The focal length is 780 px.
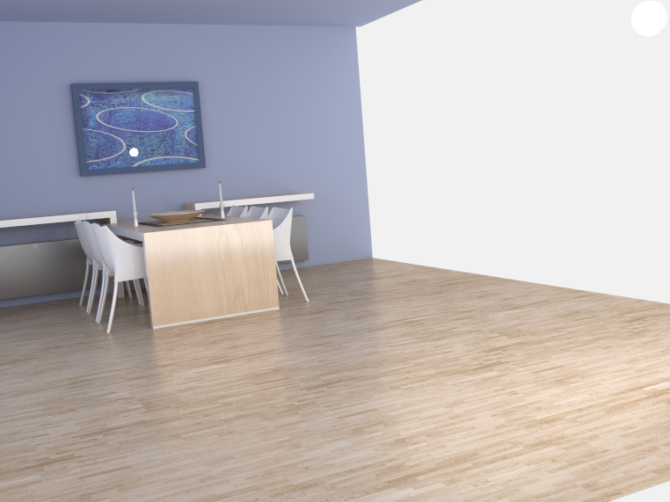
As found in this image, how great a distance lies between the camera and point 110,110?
7.83 m

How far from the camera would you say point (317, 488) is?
2703mm

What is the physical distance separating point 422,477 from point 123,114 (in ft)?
20.0

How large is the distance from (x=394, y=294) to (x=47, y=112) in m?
3.88

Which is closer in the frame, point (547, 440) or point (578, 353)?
point (547, 440)

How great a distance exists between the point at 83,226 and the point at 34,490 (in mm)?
3860

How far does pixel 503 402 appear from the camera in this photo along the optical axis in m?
3.46

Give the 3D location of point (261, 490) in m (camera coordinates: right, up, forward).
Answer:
(-0.25, -0.83, 2.73)

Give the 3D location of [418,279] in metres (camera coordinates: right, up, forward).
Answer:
(0.78, -0.26, 7.28)

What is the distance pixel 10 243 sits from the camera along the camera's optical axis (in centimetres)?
759

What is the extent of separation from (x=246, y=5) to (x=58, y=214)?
268 centimetres

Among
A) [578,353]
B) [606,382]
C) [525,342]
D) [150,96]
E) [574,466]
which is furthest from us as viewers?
[150,96]

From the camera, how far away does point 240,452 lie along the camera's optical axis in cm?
312

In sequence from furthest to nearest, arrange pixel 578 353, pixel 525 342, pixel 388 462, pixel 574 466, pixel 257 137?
pixel 257 137, pixel 525 342, pixel 578 353, pixel 388 462, pixel 574 466

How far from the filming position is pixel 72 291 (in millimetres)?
7860

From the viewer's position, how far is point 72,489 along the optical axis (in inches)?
114

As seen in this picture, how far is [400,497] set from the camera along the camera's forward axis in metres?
2.57

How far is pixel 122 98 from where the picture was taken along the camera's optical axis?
7.87m

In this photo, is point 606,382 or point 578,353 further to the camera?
point 578,353

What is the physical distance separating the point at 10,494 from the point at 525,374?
234 cm

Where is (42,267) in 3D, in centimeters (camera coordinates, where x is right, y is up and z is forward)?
(-282, -16, 765)

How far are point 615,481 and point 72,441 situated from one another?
2.23 m

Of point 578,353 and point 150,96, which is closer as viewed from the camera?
point 578,353
